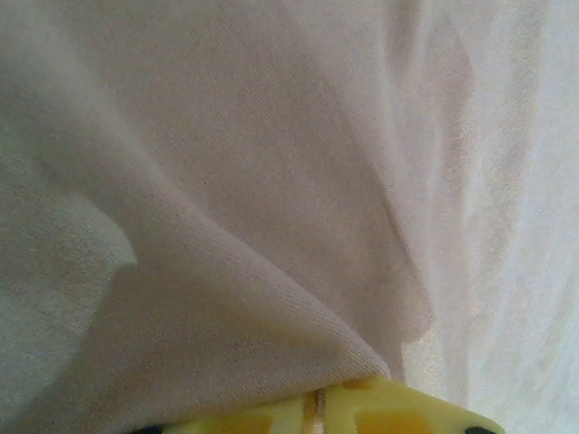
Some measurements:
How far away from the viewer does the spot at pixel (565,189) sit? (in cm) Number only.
13.7
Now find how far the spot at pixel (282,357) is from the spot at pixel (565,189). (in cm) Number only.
11.5
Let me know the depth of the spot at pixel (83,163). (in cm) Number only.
5.7
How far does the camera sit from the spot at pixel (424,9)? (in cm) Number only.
8.4
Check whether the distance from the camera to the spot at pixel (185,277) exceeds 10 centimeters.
no
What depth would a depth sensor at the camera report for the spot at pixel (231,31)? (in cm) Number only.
6.4
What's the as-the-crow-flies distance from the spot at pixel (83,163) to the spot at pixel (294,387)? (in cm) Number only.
4.9
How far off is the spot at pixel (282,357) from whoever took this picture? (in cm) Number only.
7.7
